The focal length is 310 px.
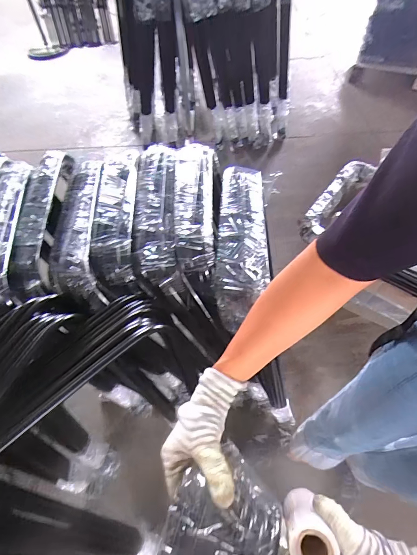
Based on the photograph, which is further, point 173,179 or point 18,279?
point 173,179

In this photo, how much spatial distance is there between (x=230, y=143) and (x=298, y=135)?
0.467m

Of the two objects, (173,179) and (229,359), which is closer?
(229,359)

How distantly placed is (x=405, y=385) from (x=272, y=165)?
1506 mm

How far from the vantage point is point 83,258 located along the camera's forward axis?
0.480 m

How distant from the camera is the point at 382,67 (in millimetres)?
2189

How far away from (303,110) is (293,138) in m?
0.364

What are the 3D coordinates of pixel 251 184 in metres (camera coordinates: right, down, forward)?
(0.077, -0.168, 0.562)

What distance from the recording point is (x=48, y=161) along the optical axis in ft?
2.002

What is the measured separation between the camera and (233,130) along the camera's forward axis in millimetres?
1962

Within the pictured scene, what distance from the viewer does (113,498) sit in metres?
0.990

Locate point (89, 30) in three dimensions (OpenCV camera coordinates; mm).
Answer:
(-604, -1255, 1577)

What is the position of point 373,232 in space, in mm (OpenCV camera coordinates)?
(145, -40, 274)

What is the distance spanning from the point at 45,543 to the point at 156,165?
645 millimetres

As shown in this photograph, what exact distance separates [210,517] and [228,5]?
181.6 centimetres

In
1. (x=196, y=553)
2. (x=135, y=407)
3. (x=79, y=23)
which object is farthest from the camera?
(x=79, y=23)

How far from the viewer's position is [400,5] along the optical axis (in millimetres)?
1883

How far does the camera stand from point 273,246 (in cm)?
150.9

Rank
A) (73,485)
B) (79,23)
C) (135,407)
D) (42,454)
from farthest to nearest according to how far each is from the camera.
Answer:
(79,23) > (135,407) > (73,485) > (42,454)

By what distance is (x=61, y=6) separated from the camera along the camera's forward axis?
1315mm

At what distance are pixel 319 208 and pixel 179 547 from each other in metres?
1.401

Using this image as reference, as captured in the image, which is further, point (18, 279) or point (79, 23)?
point (79, 23)

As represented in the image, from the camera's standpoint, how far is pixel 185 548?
0.274 m
